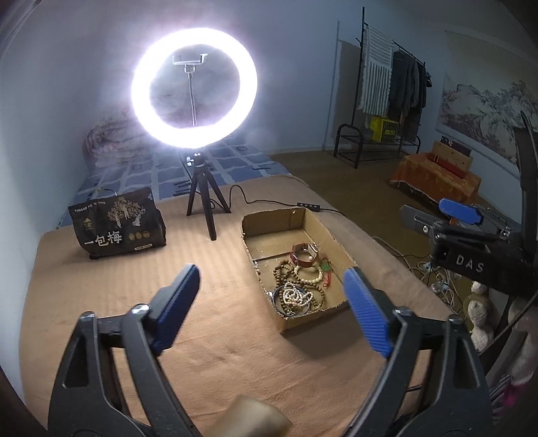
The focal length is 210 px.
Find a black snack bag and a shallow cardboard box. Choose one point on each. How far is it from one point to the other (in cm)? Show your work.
Black snack bag: at (124, 223), depth: about 39.1 cm
Shallow cardboard box: at (269, 232), depth: about 50.8 cm
Difference across the image: about 33.6 cm
Depth difference = 50.8 - 39.1 = 11.7 cm
Distance = sqrt(difference across the image^2 + depth difference^2) = sqrt(33.6^2 + 11.7^2) = 35.6 cm
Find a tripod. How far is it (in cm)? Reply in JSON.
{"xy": [202, 175], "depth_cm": 46.0}
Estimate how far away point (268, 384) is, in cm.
22.9
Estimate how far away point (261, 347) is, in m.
0.281
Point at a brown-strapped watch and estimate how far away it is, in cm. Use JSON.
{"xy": [309, 248], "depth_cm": 44.7}
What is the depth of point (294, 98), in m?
1.772
